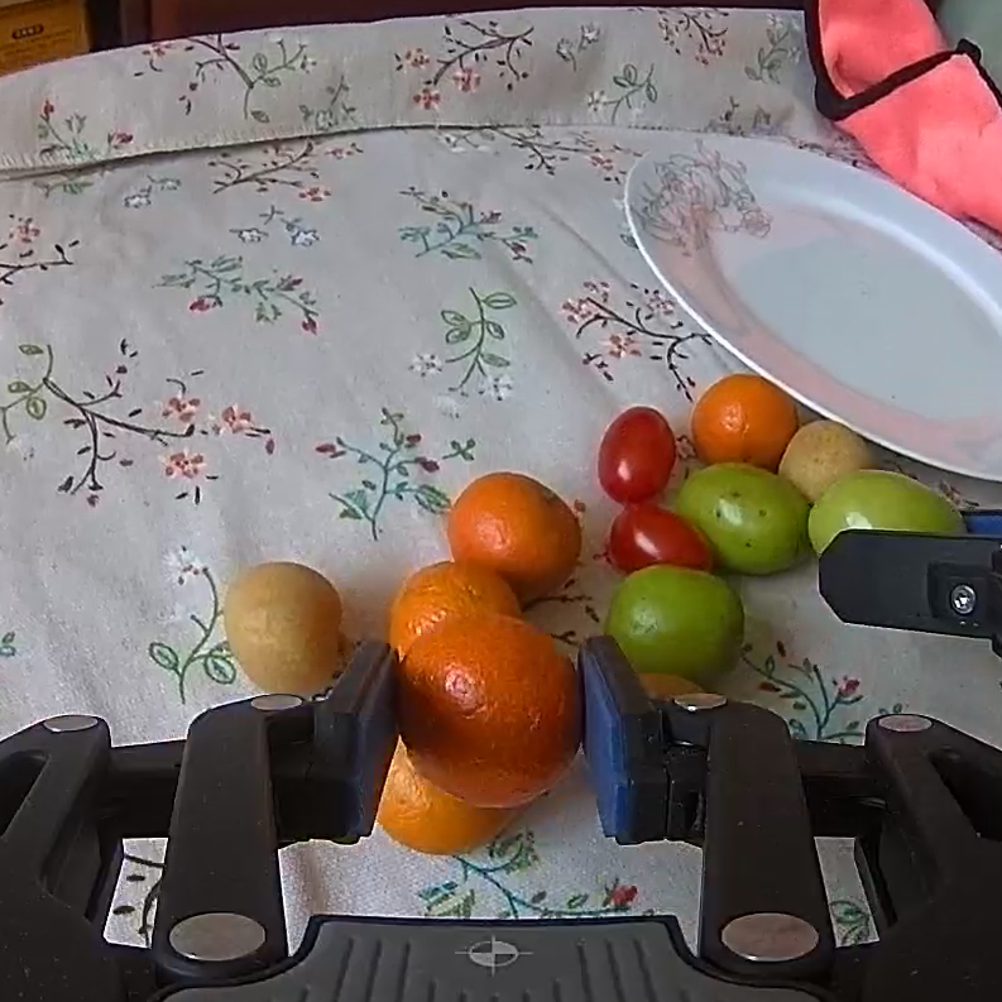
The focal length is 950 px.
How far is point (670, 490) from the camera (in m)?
0.262
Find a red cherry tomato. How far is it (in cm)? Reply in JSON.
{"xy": [638, 447], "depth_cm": 25.0}
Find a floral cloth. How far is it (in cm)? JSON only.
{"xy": [113, 334], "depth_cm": 26.6}
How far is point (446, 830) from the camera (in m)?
0.172
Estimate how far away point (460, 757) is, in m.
0.134
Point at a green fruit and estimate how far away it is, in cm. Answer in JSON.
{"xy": [744, 511], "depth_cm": 23.3}
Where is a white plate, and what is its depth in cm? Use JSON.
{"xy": [863, 300], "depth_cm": 33.8}
